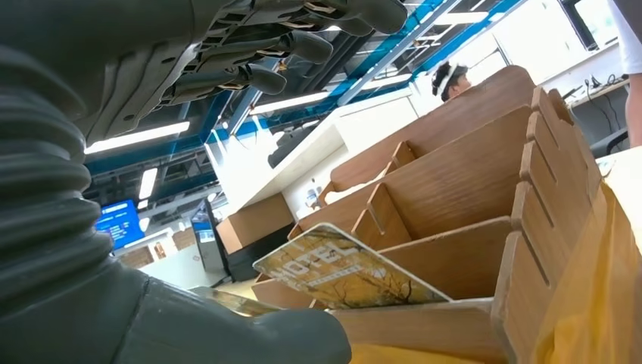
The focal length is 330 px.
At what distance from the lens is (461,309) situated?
9.5 centimetres
